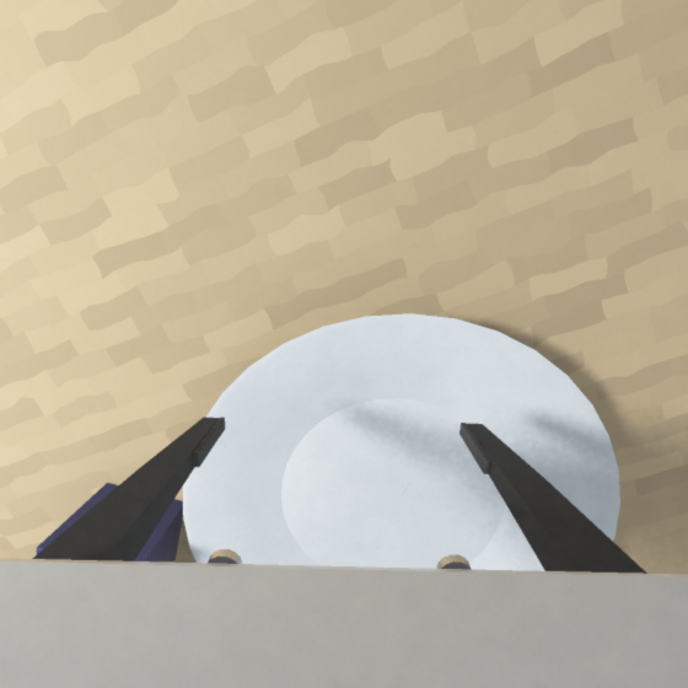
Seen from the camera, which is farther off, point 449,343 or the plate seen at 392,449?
the plate seen at 392,449
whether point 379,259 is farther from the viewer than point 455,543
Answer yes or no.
no
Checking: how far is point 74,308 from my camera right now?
16.3 cm
